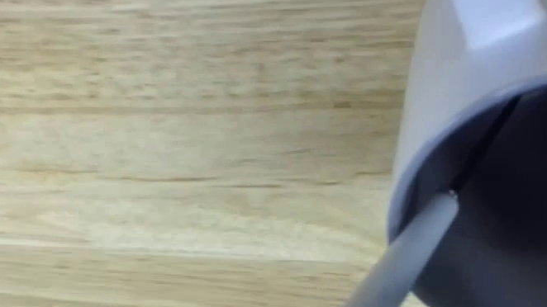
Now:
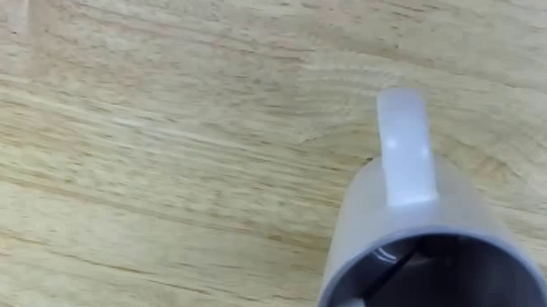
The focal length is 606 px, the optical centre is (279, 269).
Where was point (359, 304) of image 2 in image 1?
[449, 203]
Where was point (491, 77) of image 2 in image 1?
out of view
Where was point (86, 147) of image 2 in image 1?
[95, 51]
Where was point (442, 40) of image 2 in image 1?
out of view
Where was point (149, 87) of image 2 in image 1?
out of view
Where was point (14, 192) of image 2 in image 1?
[43, 123]
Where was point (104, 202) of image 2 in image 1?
[137, 111]
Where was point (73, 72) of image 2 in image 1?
out of view
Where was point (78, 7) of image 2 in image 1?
out of view
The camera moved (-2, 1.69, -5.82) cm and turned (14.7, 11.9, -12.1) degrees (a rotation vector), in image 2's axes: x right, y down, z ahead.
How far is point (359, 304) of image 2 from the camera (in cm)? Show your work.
Match in image 1: (449, 203)
Lens distortion: small
Without the rotation = (449, 203) rotated by (-14.7, -11.9, 12.1) degrees = (314, 382)
Parallax in y = 382 - 304 = 78 px
Pixels from centre = 382 - 269 = 113 px
Depth = (focal length * move down - pixels from centre * move ahead) / parallax = (606 * 1.69 - 113 * (-5.82)) / 78 = (1024.14 - (-657.66)) / 78 = 1681.8 / 78 = 21.6 cm
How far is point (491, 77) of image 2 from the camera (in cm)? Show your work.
Match in image 1: out of view, so can't triangulate
Depth by eye ~ 29.3 cm
